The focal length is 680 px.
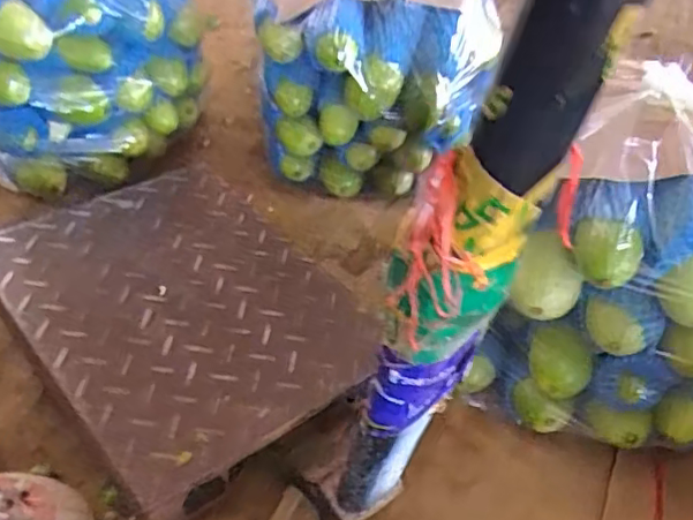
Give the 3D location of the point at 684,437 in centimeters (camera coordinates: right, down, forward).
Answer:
(30.1, 15.9, 59.9)

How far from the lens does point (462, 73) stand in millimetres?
823

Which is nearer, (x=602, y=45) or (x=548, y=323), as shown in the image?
(x=602, y=45)

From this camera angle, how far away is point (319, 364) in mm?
630

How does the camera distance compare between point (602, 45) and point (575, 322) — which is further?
point (575, 322)

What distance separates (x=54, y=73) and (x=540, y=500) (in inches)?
28.25

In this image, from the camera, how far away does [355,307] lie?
693 mm

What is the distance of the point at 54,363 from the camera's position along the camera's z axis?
61.0cm

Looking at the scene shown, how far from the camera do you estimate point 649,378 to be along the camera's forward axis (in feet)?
1.95

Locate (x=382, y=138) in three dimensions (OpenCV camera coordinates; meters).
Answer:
(0.044, -0.149, 0.856)

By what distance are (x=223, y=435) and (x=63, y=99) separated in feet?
1.57

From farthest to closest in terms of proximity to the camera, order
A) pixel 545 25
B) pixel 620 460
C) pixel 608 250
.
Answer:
pixel 620 460, pixel 608 250, pixel 545 25

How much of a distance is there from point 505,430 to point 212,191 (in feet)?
1.42

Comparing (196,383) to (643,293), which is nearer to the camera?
(643,293)

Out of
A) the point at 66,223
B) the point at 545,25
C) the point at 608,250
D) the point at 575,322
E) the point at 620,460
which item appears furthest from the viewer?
the point at 66,223

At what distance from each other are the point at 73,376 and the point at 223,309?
0.15 m

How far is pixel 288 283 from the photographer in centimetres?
72.2

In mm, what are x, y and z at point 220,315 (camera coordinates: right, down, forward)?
(-123, 55, 667)

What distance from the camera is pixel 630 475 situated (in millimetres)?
657

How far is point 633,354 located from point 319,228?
1.559 feet

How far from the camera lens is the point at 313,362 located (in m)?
0.63

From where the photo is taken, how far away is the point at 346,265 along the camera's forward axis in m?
0.88

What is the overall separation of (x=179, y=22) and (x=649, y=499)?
764 mm
